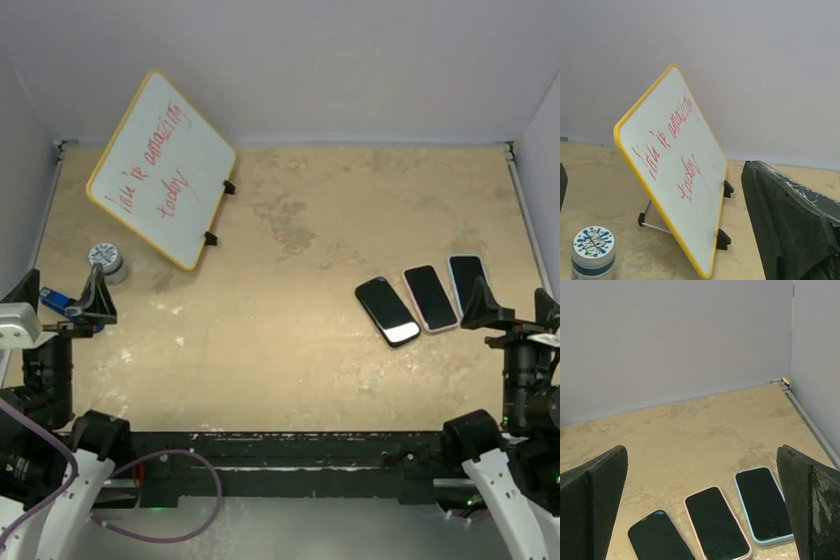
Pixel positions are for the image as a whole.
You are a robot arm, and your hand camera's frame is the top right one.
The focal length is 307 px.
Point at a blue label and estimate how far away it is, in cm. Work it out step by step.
Position in the image: (593, 252)
Endpoints: (578, 248), (611, 234)
Size in the image = sqrt((611 - 578)^2 + (248 - 234)^2) = 36 px
Actual size: about 4.8 cm
Depth = focal length * actual size / size in the image = 307 * 4.8 / 36 = 40.9 cm
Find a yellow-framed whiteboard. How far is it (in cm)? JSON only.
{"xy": [675, 162], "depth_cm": 50.2}
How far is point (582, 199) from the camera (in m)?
0.606
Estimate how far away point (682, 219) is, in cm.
45.2
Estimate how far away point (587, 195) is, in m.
0.619
